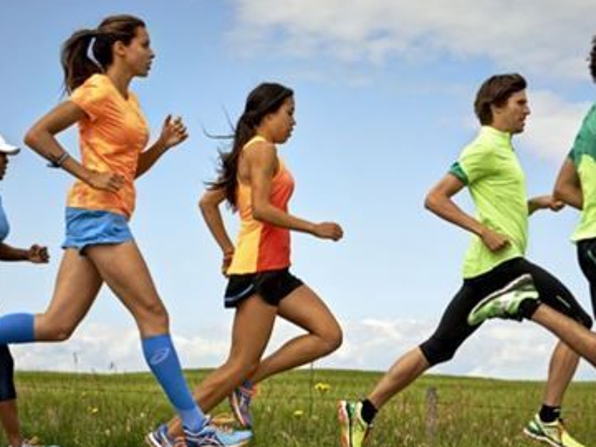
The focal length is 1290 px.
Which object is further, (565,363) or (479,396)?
(479,396)

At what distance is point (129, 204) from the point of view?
7.07 metres

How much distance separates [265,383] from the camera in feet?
65.8

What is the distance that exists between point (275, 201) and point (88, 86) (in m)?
1.50

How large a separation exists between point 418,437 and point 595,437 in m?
1.64

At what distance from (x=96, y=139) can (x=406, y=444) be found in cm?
366

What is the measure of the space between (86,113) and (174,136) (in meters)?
0.70

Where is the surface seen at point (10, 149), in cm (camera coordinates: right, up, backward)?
(-185, 47, -836)

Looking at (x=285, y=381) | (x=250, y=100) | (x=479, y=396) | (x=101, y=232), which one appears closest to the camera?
(x=101, y=232)

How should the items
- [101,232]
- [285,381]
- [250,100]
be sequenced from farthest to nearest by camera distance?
[285,381] > [250,100] > [101,232]

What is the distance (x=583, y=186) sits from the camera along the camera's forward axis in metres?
7.18

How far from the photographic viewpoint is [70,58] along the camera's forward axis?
7388 millimetres

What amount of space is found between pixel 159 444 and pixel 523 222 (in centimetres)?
252

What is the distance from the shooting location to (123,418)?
1008 cm

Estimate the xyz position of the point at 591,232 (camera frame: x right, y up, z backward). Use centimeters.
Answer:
(161, -5, -704)

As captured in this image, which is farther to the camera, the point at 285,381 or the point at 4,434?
the point at 285,381

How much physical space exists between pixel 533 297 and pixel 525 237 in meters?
0.51

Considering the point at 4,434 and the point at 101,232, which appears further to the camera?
the point at 4,434

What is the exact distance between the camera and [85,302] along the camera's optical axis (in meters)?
7.18

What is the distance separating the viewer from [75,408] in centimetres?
1123

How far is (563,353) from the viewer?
329 inches

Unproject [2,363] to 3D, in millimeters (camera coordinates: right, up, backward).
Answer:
(-1773, -840, -7773)

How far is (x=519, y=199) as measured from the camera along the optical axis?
775 centimetres
